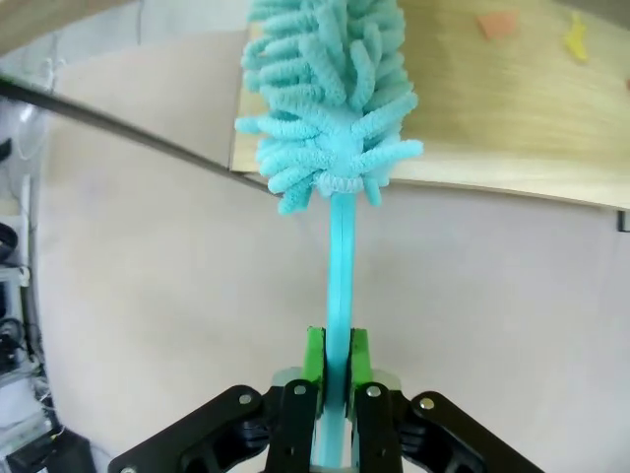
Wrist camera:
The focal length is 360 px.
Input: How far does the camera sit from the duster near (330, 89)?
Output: 11.5 centimeters from the camera.
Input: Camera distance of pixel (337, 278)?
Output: Roughly 12.9 centimeters.
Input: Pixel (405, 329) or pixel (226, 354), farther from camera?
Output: Pixel (226, 354), it's more distant.
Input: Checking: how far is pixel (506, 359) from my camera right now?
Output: 31.5 centimeters.
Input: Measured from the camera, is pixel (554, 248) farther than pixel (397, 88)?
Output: Yes.
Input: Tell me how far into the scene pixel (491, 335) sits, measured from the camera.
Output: I'd estimate 31.9 centimeters.
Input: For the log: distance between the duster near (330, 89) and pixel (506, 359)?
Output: They're about 32.6 centimeters apart.
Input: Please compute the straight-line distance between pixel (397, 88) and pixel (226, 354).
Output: Just about 36.2 centimeters.
